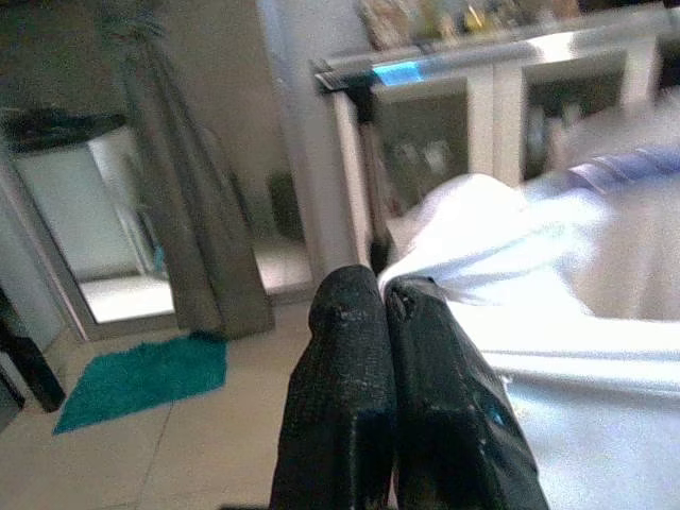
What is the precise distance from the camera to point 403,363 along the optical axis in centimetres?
6.5

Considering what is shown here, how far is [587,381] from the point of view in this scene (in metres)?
0.09

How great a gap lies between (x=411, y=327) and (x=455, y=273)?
0.123 feet

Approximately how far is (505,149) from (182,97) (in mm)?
807

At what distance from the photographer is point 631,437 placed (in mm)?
91

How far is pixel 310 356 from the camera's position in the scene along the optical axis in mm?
69

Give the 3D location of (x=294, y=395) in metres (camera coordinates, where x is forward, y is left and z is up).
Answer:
(0.066, 0.007, -0.021)

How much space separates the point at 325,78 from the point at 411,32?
0.86m

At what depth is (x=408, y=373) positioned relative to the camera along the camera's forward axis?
0.208 feet

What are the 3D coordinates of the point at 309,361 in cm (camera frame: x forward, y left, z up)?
(6.8, 0.5, -1.7)

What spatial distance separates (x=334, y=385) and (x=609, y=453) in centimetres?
7.1

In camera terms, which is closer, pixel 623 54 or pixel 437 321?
pixel 437 321

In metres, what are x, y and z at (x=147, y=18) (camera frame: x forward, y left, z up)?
(1.056, 0.483, 0.591)

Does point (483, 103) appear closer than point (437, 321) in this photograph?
No

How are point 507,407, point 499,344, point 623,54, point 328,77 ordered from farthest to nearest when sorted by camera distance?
point 623,54 → point 328,77 → point 499,344 → point 507,407

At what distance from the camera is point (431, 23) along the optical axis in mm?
1098

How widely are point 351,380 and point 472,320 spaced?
48mm

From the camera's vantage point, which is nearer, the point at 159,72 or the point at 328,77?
the point at 328,77

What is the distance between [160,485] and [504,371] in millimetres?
1129

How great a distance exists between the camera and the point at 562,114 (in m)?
1.07

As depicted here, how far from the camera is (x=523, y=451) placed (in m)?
0.06

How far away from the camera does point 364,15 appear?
1160mm

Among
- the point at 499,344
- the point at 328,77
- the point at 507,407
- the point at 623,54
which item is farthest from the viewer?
the point at 623,54
